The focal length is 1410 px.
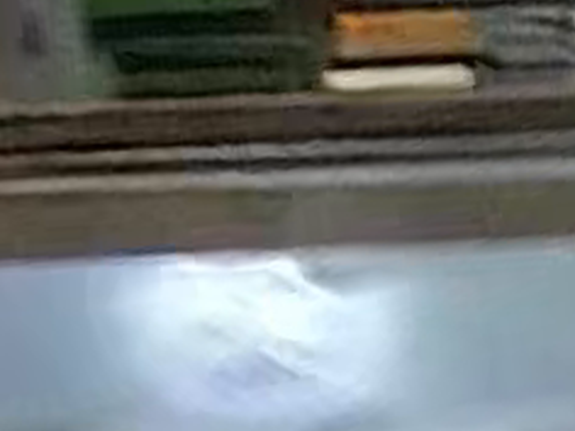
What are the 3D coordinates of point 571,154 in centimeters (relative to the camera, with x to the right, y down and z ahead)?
(36.3, -7.9, 178.1)

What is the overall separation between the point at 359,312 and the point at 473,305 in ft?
0.241

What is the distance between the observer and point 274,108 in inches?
81.91

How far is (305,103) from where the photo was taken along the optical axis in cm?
204.5

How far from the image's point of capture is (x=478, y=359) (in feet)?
2.557

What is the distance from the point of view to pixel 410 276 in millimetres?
883

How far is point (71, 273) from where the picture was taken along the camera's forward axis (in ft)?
3.102

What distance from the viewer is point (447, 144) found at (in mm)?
1889

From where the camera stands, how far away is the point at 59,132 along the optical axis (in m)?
2.224

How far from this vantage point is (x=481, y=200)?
5.196 feet

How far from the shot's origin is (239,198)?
168.2 centimetres

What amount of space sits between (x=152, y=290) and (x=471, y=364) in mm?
231

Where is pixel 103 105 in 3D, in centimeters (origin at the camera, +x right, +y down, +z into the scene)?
(-27.5, -16.6, 219.0)

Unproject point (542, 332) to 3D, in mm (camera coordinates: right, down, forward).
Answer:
(140, 65, 769)
